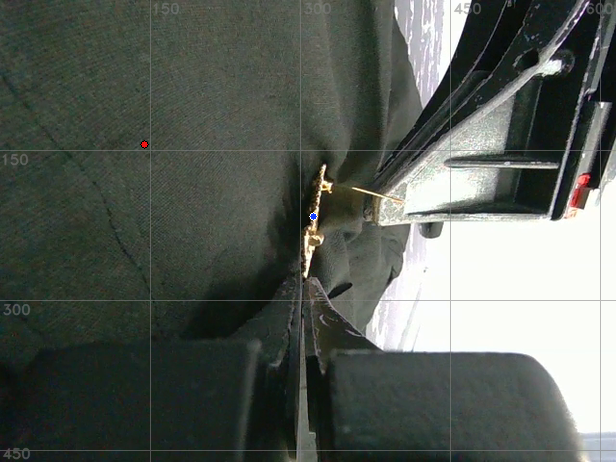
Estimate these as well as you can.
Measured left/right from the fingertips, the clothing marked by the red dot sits 3.1 centimeters left.
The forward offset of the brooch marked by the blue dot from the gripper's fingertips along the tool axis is 2.0 centimeters.
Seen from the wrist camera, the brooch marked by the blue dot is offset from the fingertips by 0.3 centimeters right.
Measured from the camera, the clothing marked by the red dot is 7.4 centimeters away.
